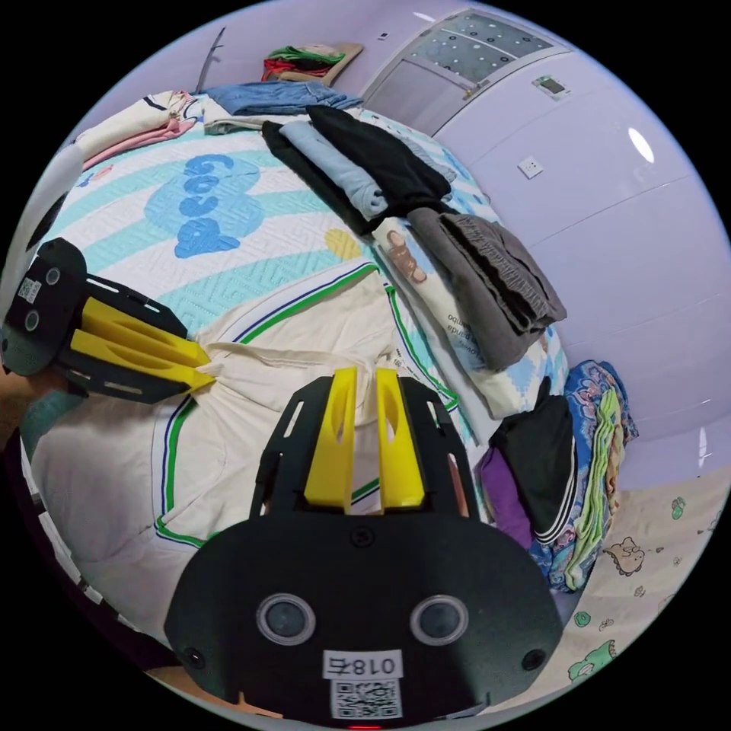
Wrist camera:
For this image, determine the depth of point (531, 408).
About 29.2 centimetres.
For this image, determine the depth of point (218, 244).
About 21.0 centimetres.
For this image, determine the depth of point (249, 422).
About 18.6 centimetres.
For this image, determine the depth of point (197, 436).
About 16.0 centimetres.
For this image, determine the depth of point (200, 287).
About 19.3 centimetres.
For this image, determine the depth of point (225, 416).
About 17.5 centimetres.
